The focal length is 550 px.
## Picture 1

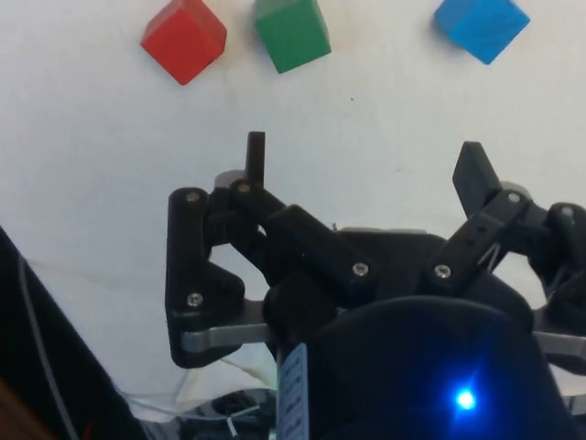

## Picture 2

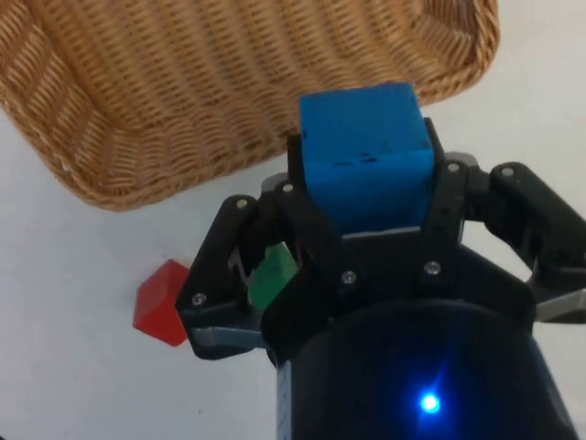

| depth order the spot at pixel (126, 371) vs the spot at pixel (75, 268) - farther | spot at pixel (126, 371) |
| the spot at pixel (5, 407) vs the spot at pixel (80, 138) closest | spot at pixel (80, 138) |
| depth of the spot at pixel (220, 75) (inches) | 15 |
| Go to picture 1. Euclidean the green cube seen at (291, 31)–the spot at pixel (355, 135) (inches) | 6 |
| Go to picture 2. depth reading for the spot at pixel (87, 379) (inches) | 24 |
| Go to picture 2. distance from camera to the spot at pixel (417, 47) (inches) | 15 |
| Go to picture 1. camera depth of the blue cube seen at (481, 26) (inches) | 18 |
